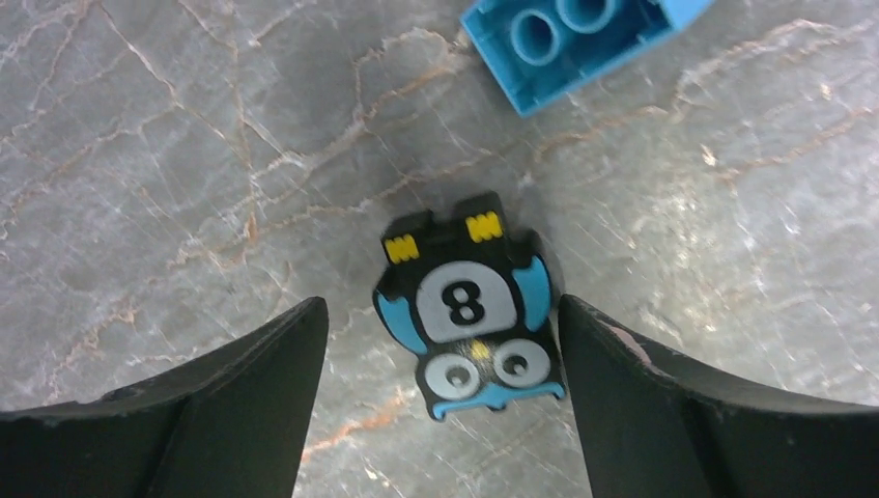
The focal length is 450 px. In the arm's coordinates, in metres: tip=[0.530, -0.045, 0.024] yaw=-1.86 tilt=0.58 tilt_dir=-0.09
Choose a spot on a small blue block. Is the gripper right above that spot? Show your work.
Small blue block: at (550, 44)
Going straight down, the gripper lands at: (440, 306)
Offset right in the picture: about 0.030 m
Offset up in the picture: about 0.079 m
Picture right, in the arm's axes = (cos(yaw), sin(yaw)) = (cos(-1.86), sin(-1.86)) = (-0.285, -0.958)
Picture up, in the arm's axes = (-sin(yaw), cos(yaw)) = (0.958, -0.285)
Move = offset right * picture right + offset up * picture up = 0.030 * (-0.285, -0.958) + 0.079 * (0.958, -0.285) = (0.067, -0.051) m
Target = tip + move = (0.530, -0.045) + (0.067, -0.051) = (0.597, -0.096) m
Distance to move = sqrt(0.067^2 + (-0.051)^2) = 0.084 m
Lined up (within 0.02 m)? 0.084 >= 0.02, so no
